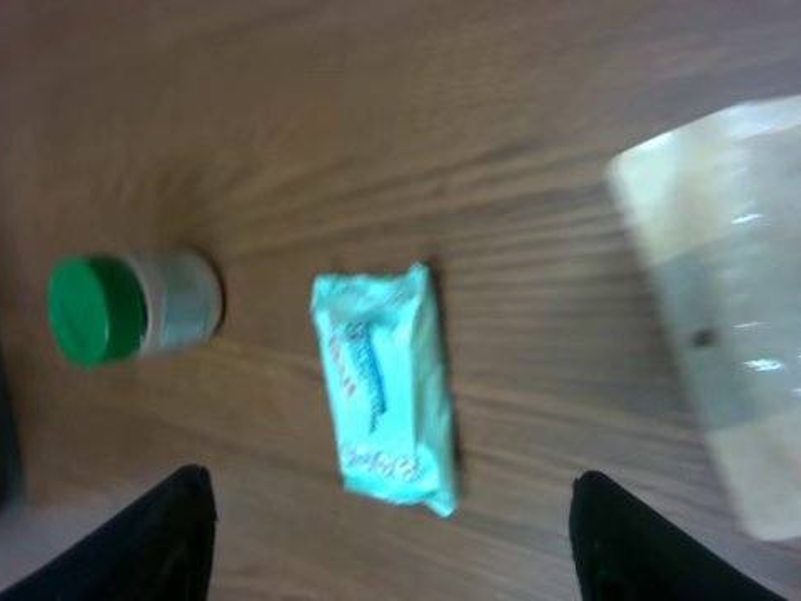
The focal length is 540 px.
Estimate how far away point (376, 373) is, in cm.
28.1
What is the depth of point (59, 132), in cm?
45.8
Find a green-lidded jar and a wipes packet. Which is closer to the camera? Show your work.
Green-lidded jar: at (134, 306), depth ~ 31.3 cm
Wipes packet: at (374, 311), depth ~ 27.7 cm
Comparison: 27.7 < 31.3
Answer: wipes packet
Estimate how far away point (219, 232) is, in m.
0.368
